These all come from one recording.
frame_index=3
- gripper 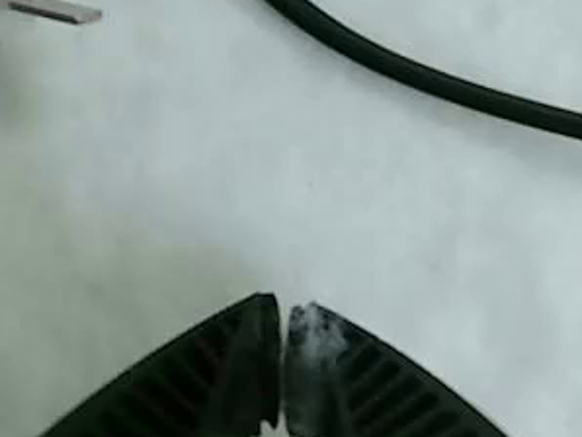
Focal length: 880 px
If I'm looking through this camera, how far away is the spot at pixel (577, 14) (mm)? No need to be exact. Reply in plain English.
145 millimeters.
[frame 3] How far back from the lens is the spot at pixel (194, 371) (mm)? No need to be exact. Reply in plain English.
The camera is 115 millimeters from the spot at pixel (194, 371).
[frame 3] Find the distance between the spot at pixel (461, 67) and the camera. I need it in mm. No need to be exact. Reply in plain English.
Roughly 145 millimeters from the viewpoint.
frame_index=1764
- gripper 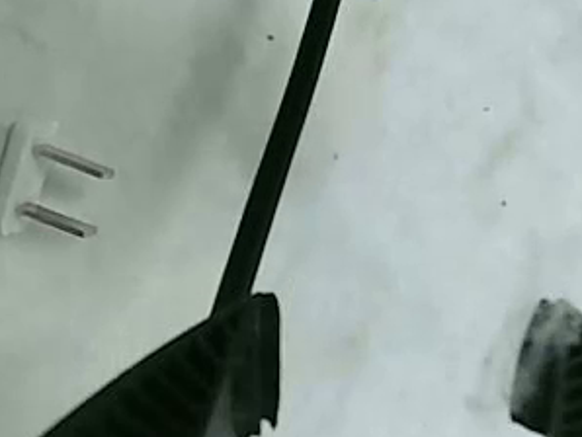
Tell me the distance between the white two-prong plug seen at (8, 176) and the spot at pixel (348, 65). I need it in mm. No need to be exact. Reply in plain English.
About 76 millimeters apart.
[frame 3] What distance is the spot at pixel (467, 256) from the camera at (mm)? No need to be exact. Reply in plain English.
I'd say 142 millimeters.
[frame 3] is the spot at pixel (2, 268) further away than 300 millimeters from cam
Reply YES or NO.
NO
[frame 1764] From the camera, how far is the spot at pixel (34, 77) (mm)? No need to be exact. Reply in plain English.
Maybe 188 millimeters.
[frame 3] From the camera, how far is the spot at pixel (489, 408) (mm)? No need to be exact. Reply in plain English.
About 139 millimeters.
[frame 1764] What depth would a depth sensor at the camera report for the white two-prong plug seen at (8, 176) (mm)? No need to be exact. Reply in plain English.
188 millimeters from the camera.
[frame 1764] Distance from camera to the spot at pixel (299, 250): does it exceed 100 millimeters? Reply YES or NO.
YES
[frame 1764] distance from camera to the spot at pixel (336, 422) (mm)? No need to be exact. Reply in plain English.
It's about 190 millimeters away.
